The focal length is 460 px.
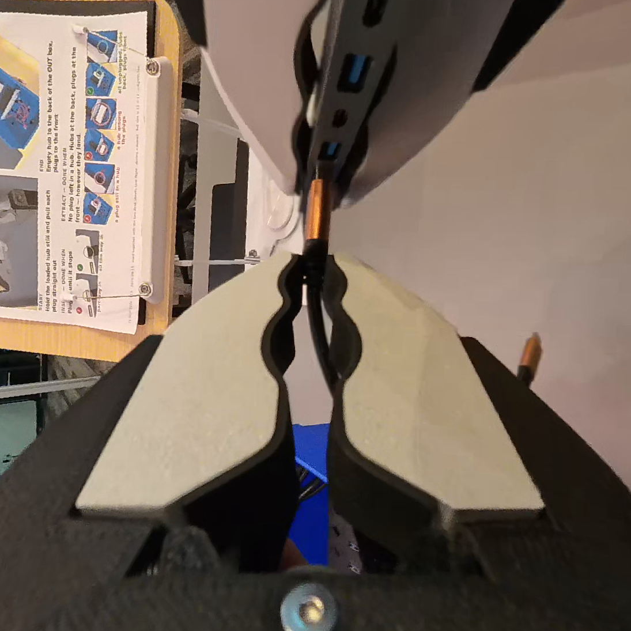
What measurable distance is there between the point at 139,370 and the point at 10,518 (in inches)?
1.15

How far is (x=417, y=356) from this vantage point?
8.9 cm

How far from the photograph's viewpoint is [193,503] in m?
0.07

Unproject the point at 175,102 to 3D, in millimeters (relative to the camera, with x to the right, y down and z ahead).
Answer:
(-124, -189, 400)

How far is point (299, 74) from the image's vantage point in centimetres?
10.8

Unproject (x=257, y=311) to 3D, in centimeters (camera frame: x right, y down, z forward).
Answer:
(-1.2, -0.1, 10.0)

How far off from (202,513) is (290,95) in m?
0.10

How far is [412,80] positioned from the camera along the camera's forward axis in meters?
0.11

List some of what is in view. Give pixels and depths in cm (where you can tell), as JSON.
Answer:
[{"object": "black cable", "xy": [317, 331]}, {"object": "hub", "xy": [359, 70], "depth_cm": 9.1}, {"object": "stand", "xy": [0, 169], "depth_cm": 43.0}]

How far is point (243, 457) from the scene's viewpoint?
0.07m

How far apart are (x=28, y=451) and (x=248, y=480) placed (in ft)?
0.11

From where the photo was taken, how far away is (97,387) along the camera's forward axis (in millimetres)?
82

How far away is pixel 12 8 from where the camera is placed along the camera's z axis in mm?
402

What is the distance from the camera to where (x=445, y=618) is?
0.05 metres
